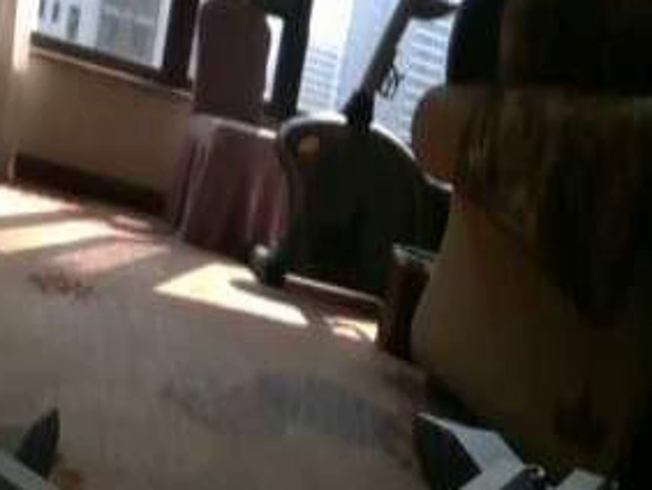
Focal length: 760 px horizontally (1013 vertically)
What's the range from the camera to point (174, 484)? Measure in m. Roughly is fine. Approximately 1.23 metres.
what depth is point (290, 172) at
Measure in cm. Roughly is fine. 306 centimetres from the camera.
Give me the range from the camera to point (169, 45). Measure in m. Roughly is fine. Roughly 3.73 metres from the viewpoint.
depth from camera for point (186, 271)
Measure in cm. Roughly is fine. Depth: 266 centimetres.
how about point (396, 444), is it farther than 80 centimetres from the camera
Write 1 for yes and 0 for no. 1
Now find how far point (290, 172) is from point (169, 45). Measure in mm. Approximately 1077 millimetres.
